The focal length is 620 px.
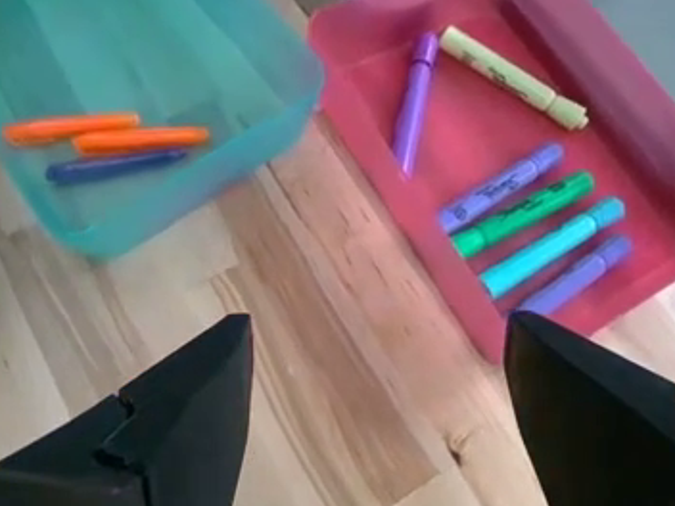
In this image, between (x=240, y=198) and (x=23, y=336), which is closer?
(x=23, y=336)

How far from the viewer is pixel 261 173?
1.362ft

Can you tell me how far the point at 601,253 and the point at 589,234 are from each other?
0.015m

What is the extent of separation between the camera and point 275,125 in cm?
36.2

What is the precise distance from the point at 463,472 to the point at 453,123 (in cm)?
23.3

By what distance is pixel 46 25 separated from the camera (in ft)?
1.439

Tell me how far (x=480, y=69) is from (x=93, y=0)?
0.291 meters

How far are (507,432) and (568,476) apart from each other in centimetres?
30.5

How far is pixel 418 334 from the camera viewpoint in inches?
15.30

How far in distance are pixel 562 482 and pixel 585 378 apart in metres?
0.017

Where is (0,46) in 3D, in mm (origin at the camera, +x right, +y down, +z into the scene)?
(-238, -146, 428)

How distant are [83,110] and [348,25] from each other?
0.621 ft

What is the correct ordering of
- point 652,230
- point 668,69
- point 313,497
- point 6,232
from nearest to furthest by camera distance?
point 313,497 → point 6,232 → point 652,230 → point 668,69

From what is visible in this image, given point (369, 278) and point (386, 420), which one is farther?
point (369, 278)

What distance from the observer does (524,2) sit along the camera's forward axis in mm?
459

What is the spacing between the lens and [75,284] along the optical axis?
1.234 feet

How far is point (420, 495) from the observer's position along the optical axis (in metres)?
0.356

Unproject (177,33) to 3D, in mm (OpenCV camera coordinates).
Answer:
(-118, -161, 448)

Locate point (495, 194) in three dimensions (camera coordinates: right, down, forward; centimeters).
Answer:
(10.4, -3.9, 40.9)

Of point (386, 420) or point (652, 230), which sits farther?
point (652, 230)

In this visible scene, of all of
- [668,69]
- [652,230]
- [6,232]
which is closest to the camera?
[6,232]

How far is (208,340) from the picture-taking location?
93 mm

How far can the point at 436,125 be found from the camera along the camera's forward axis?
0.440 m
